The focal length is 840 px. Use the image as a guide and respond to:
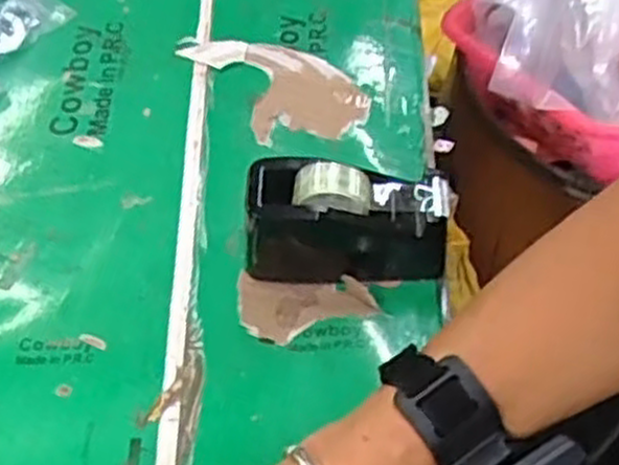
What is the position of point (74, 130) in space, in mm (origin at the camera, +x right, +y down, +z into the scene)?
(-154, -67, 559)

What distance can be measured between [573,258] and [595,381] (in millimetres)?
58

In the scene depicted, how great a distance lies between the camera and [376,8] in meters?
0.607

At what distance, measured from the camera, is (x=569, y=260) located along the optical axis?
392mm

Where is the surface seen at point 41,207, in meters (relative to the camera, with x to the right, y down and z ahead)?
(-0.166, -0.015, 0.529)

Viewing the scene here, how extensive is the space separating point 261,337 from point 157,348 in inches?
2.28

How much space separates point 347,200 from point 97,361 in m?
0.164

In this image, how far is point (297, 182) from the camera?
45.4cm

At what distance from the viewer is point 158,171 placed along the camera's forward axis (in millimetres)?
537

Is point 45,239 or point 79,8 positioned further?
point 79,8

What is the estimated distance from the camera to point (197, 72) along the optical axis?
22.89 inches

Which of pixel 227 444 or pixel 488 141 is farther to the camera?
pixel 488 141

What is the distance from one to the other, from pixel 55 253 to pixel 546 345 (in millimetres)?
296

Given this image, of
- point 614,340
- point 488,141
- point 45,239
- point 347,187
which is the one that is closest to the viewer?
point 614,340

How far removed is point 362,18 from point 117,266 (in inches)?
9.88

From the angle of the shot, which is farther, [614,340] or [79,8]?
[79,8]

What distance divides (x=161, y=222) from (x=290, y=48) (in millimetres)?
162

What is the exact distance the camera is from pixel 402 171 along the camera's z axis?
541 millimetres

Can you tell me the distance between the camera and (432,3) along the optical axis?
1007mm

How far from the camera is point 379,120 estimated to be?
554 mm

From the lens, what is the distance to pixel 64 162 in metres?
0.544

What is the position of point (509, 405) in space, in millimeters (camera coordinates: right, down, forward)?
(89, 77, 372)

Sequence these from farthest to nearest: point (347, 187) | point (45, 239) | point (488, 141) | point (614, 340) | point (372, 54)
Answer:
point (488, 141) > point (372, 54) > point (45, 239) > point (347, 187) > point (614, 340)
